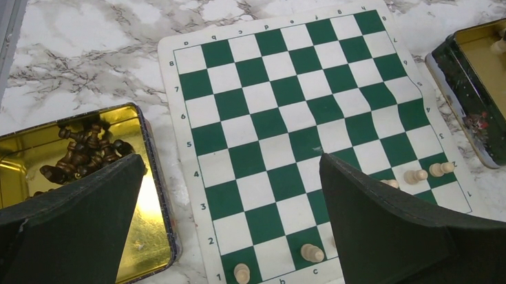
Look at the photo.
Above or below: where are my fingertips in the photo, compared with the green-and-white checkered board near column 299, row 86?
In the photo, the fingertips are below the green-and-white checkered board near column 299, row 86.
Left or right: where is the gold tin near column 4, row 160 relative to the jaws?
The gold tin near column 4, row 160 lies to the gripper's left.
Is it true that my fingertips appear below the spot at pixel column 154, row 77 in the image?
Yes.
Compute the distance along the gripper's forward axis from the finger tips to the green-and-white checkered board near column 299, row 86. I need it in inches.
In the gripper's forward direction, the gap from the tips to the green-and-white checkered board near column 299, row 86 measures 7.9 inches.
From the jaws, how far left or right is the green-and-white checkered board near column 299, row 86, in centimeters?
With respect to the gripper tips, the lateral displacement of the green-and-white checkered board near column 299, row 86 is 8.0 centimeters right.
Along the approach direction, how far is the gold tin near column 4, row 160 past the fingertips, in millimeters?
Projected onto the approach axis, the distance from the fingertips to the gold tin near column 4, row 160 comes to 95 millimeters.
